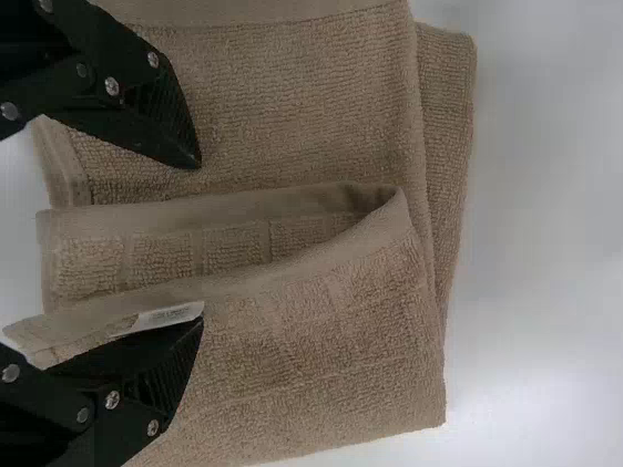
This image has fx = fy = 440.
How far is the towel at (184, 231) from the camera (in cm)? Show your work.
True span: about 19.9 cm
Endpoints: (38, 217), (455, 257)
Span in the image = sqrt((455 - 38)^2 + (257 - 217)^2) = 419 px
Depth = focal length * true span / span in the image = 440 * 19.9 / 419 = 20.9 cm
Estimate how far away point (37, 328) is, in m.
0.17
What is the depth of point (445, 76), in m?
0.23
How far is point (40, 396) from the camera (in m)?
0.10
